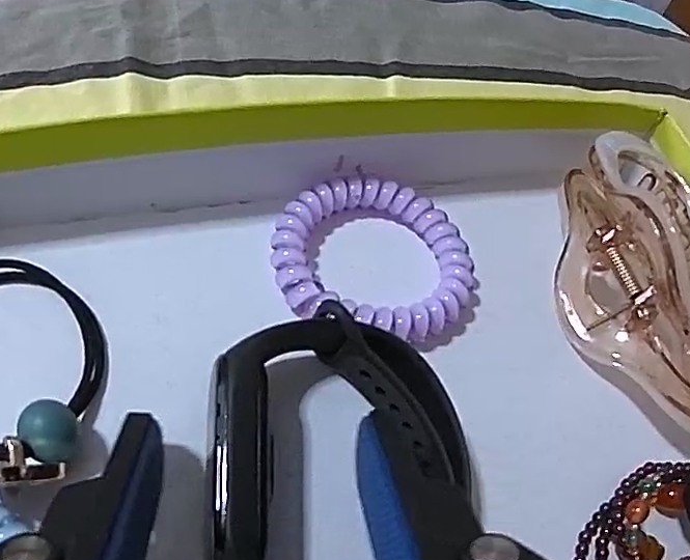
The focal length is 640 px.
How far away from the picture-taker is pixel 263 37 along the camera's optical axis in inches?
8.32

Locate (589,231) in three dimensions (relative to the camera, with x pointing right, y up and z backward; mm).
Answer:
(69, 13, -170)

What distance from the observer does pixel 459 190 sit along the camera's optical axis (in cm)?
19.0

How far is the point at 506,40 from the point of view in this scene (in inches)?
9.87

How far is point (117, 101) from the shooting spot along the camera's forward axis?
0.589 feet

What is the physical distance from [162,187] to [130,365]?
46 millimetres

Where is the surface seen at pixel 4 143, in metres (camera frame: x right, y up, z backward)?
(-0.075, 0.031, -0.126)

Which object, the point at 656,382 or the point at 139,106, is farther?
the point at 139,106

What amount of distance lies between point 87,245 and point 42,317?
0.023 meters

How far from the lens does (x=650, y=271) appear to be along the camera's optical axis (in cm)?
15.2

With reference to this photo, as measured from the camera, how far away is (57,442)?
111 millimetres

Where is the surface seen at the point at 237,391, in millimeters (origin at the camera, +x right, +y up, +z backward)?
(-21, -22, -121)

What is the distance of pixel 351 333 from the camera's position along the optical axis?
0.136 meters

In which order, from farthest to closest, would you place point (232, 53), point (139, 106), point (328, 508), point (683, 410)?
point (232, 53) > point (139, 106) > point (683, 410) > point (328, 508)

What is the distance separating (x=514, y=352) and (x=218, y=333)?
3.04 inches

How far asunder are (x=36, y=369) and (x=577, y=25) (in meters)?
0.276

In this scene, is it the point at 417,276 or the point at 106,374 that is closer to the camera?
the point at 106,374

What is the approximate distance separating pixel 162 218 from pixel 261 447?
69mm

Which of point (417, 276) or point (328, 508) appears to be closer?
point (328, 508)

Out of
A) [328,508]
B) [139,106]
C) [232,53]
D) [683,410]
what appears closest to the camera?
[328,508]

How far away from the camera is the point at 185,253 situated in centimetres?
15.4

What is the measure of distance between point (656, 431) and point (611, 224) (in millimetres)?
60

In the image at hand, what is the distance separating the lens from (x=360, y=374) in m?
0.140
